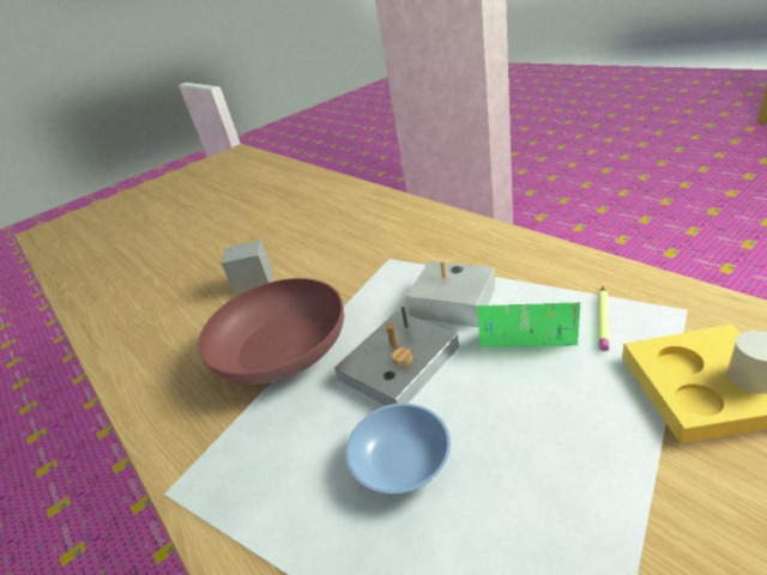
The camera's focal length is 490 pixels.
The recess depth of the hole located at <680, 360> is 1.1 cm.
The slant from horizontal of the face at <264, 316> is 29 degrees.
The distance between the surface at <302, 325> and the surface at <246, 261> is 15.1 cm.
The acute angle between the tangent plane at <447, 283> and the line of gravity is 89 degrees.
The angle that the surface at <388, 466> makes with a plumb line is 90 degrees.
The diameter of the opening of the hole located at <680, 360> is 4.0 cm.
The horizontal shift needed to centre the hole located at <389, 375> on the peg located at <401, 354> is 2.7 cm.
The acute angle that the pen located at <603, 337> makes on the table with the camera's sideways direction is 71 degrees.
